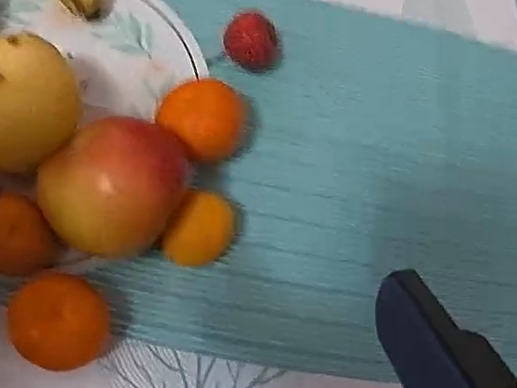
**Question:** Is the apple positioned nearer to the camera than the white plate @ 167,37, or farther away from it? Answer with closer or farther.
**Answer:** closer

**Question:** Measured from the white plate @ 167,37, is the apple up or down in the camera frame?
**Answer:** down

**Question:** For the pear, the stationary target, which direction must the white plate @ 167,37 be moved horizontally in the image?
**Answer:** left

